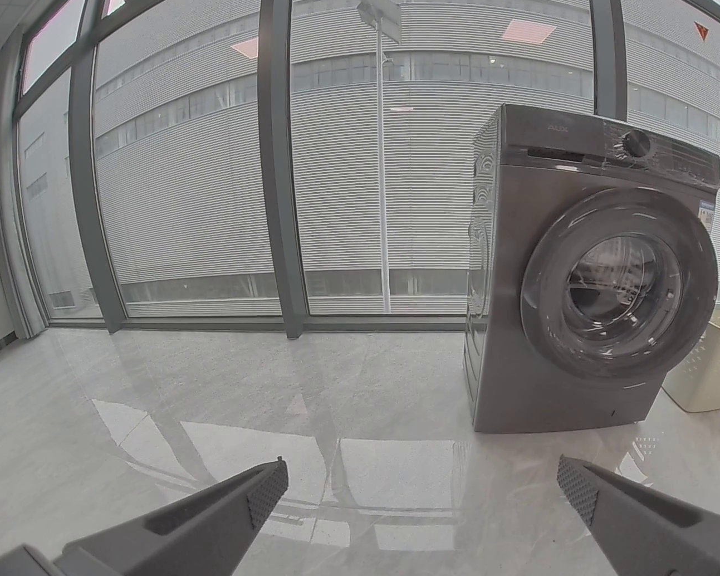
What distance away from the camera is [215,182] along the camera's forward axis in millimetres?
1405

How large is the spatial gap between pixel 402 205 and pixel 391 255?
240 millimetres

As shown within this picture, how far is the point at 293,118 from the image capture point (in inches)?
49.29

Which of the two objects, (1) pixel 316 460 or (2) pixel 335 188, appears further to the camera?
(2) pixel 335 188

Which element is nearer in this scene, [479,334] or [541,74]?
[479,334]

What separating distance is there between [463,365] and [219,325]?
4.380ft

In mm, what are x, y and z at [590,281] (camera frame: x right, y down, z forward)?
(529, -27, 541)

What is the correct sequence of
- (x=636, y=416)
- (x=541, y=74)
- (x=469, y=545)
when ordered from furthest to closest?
1. (x=541, y=74)
2. (x=636, y=416)
3. (x=469, y=545)

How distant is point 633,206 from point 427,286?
39.39 inches

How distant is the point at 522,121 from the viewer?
45.0 cm

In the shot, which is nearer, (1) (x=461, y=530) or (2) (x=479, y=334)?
(1) (x=461, y=530)

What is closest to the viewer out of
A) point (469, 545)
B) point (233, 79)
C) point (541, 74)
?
point (469, 545)

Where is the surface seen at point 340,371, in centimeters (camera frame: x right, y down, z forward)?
(-8.3, 32.9, 112.6)

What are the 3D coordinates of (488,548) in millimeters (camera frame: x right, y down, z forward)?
(242, 538, 415)

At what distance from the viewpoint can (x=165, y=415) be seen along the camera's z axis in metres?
0.943

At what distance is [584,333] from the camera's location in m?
0.573

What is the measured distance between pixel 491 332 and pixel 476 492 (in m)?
0.397

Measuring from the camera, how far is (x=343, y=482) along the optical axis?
2.111 feet

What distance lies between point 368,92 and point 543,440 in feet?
4.832

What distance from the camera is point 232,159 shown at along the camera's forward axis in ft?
4.412

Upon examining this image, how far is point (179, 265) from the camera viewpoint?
63.79 inches

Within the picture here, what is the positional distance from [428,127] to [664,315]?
44.04 inches

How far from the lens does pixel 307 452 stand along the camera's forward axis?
2.467ft
